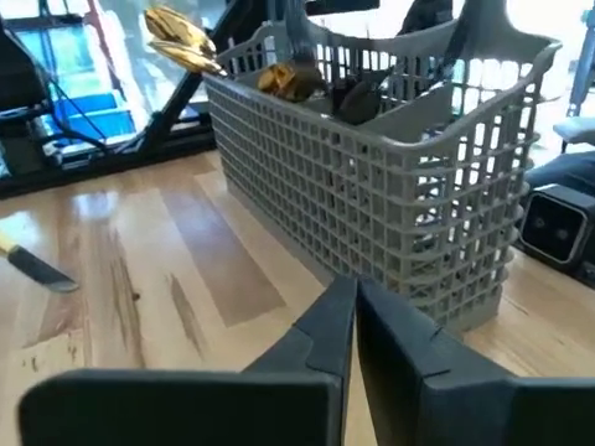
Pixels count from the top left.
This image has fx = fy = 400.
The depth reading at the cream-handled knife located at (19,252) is 14.9 inches.
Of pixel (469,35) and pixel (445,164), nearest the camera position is pixel (445,164).
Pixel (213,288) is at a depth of 12.2 inches.
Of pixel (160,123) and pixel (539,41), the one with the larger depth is pixel (160,123).
